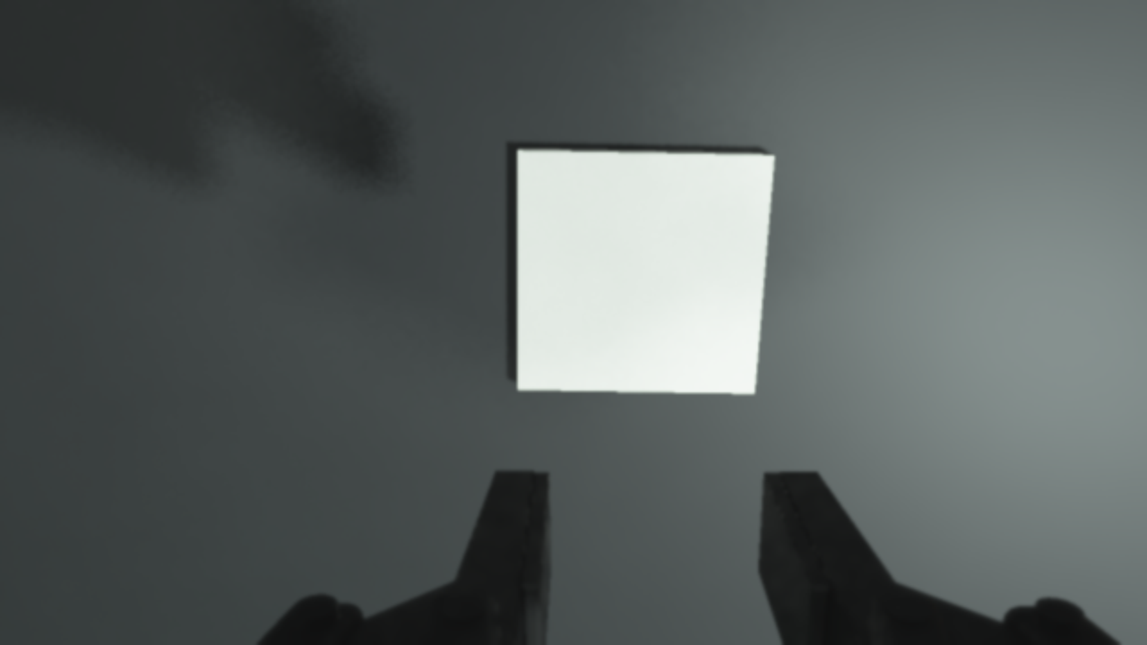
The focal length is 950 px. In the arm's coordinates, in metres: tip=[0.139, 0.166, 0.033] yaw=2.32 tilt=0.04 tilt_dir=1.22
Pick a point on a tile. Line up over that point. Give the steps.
Tile: at (640, 269)
Where the gripper would land: (618, 309)
Error right in the picture ≈ 0.005 m
Error up in the picture ≈ 0.010 m
Picture right, in the arm's axes = (cos(yaw), sin(yaw)) = (cos(2.32), sin(2.32)) = (-0.681, 0.732)
Picture up, in the arm's axes = (-sin(yaw), cos(yaw)) = (-0.732, -0.681)
Move = error right × picture right + error up × picture up = 0.005 × (-0.681, 0.732) + 0.010 × (-0.732, -0.681) = (-0.011, -0.003) m
Target = tip + move = (0.139, 0.166) + (-0.011, -0.003) = (0.128, 0.163) m
Length of the move = √((-0.011)² + (-0.003)²) = 0.011 m
Lined up already (within 0.02 m)? 0.011 < 0.02, so yes
